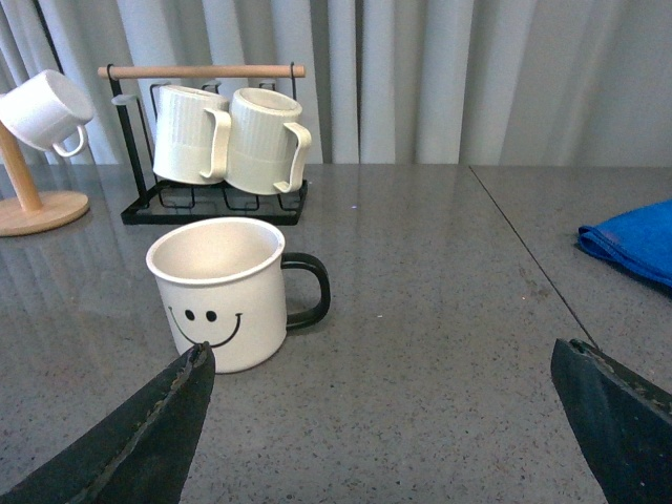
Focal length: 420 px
Input: I'd like to know which is nearer the camera: point (519, 278) or point (345, 233).
Output: Point (519, 278)
Input: Which is closer to where the photo was taken from, point (567, 410) or point (420, 252)?
Output: Point (567, 410)
Input: Point (47, 321): more than 0.23 metres from the lens or not?
Output: Yes
Input: Is point (284, 155) nearer than 1 metre to the camera or not?
Output: Yes
Input: what depth is point (524, 238) at
I need it in m.
Output: 0.497 metres
Input: Distance between point (567, 410) and point (284, 155) please
I need it in m.
Output: 0.416 metres
Input: Can you estimate how far point (345, 233) is from point (519, 278) in m?
Output: 0.202 metres
